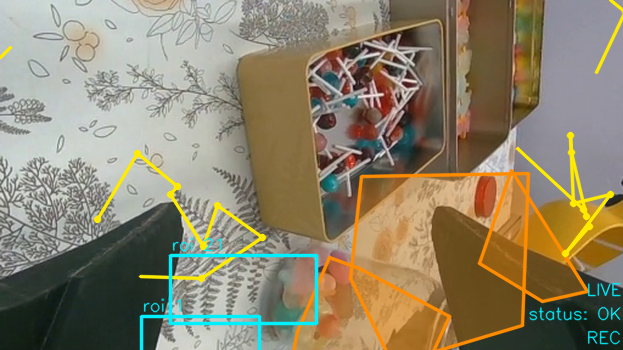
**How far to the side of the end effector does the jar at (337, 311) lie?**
Right: 18 mm.

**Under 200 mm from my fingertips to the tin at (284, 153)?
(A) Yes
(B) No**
(A)

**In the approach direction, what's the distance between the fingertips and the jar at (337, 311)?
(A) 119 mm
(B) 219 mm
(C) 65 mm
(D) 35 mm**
(D)

